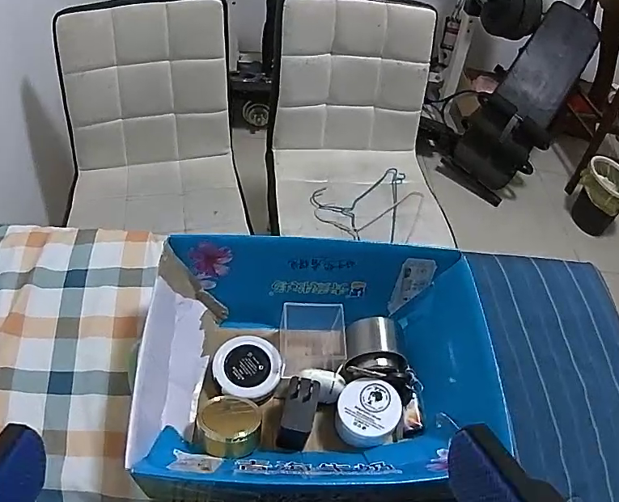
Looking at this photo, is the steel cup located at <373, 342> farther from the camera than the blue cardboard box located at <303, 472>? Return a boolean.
true
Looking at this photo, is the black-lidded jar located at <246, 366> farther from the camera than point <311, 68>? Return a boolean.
false
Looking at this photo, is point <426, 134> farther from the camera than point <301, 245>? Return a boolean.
true
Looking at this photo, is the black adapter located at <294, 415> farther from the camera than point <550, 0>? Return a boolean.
false
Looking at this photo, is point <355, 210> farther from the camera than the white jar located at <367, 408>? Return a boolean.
true
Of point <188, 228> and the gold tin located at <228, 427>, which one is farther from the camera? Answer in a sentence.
Point <188, 228>, it's more distant.
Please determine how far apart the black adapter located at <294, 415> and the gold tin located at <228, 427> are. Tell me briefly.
Straight line: 6.4 cm.
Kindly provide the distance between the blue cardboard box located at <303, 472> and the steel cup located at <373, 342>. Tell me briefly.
Close to 16.0 cm.
